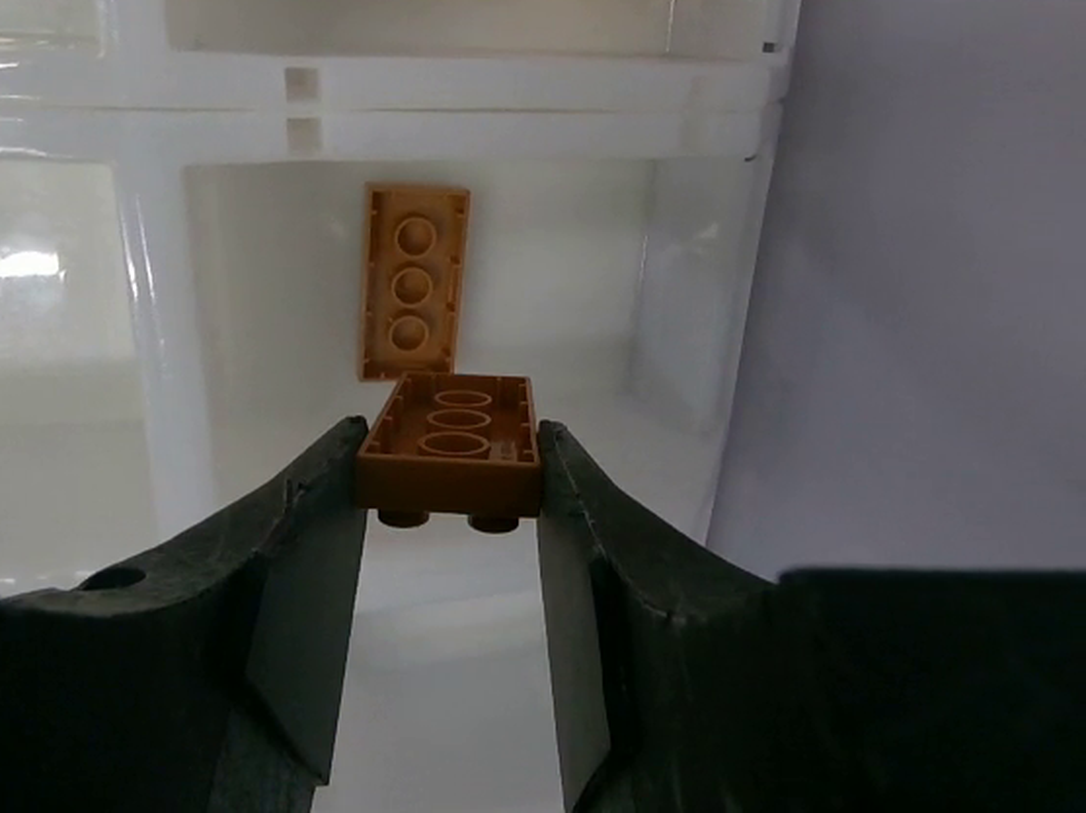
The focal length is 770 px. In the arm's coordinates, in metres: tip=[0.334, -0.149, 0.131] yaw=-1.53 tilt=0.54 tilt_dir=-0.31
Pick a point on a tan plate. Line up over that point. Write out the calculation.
Tan plate: at (414, 281)
Where the gripper would land: (449, 436)
Gap right in the picture ≈ 0.006 m (measured in the arm's xy plane; from this camera angle, the point appears left of the landing spot)
Gap up in the picture ≈ -0.001 m
Picture right, in the arm's axes = (cos(yaw), sin(yaw)) = (cos(-1.53), sin(-1.53)) = (0.041, -0.999)
Picture up, in the arm's axes = (-sin(yaw), cos(yaw)) = (0.999, 0.041)
Move = gap right × picture right + gap up × picture up = 0.006 × (0.041, -0.999) + (-0.001) × (0.999, 0.041) = (-0.001, -0.006) m
New position = tip + move = (0.334, -0.149) + (-0.001, -0.006) = (0.333, -0.155) m
Length of the move = √((-0.001)² + (-0.006)²) = 0.006 m
Lined up before moving (within 0.02 m)? 0.006 < 0.02, so yes
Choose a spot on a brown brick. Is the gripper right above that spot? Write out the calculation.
Brown brick: at (453, 472)
Where the gripper would land: (449, 436)
Gap right in the picture ≈ -0.002 m
Gap up in the picture ≈ 0.004 m
Picture right, in the arm's axes = (cos(yaw), sin(yaw)) = (cos(-1.53), sin(-1.53)) = (0.041, -0.999)
Picture up, in the arm's axes = (-sin(yaw), cos(yaw)) = (0.999, 0.041)
Move = gap right × picture right + gap up × picture up = -0.002 × (0.041, -0.999) + 0.004 × (0.999, 0.041) = (0.004, 0.002) m
New position = tip + move = (0.334, -0.149) + (0.004, 0.002) = (0.338, -0.147) m
Length of the move = √(0.004² + 0.002²) = 0.004 m
Lined up (within 0.02 m)? 0.004 < 0.02, so yes
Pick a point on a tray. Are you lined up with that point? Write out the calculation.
Tray: at (426, 82)
Where the gripper would land: (449, 436)
Gap right in the picture ≈ 0.003 m
Gap up in the picture ≈ 0.064 m
Picture right, in the arm's axes = (cos(yaw), sin(yaw)) = (cos(-1.53), sin(-1.53)) = (0.041, -0.999)
Picture up, in the arm's axes = (-sin(yaw), cos(yaw)) = (0.999, 0.041)
Move = gap right × picture right + gap up × picture up = 0.003 × (0.041, -0.999) + 0.064 × (0.999, 0.041) = (0.064, 0.000) m
New position = tip + move = (0.334, -0.149) + (0.064, 0.000) = (0.398, -0.149) m
Length of the move = √(0.064² + 0.000²) = 0.064 m
Lined up (within 0.02 m)? 0.064 ≥ 0.02, so no
